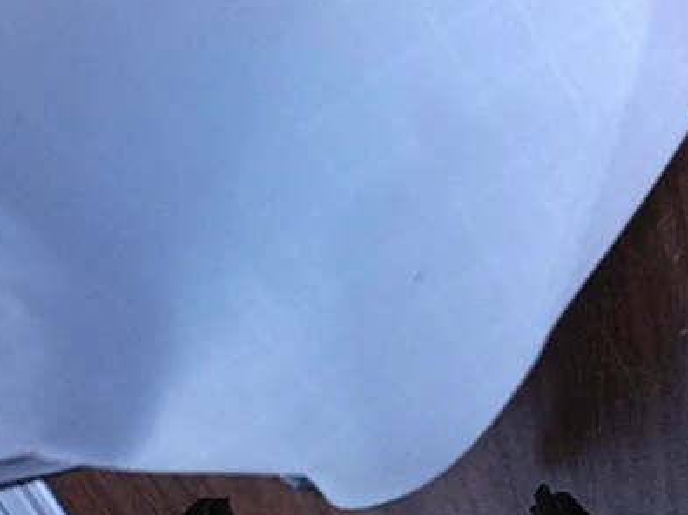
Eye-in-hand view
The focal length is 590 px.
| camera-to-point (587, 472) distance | 10 cm |
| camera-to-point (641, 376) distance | 9 cm |
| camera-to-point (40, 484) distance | 17 cm |
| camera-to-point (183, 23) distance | 5 cm |
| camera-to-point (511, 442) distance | 10 cm |
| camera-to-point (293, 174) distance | 6 cm |
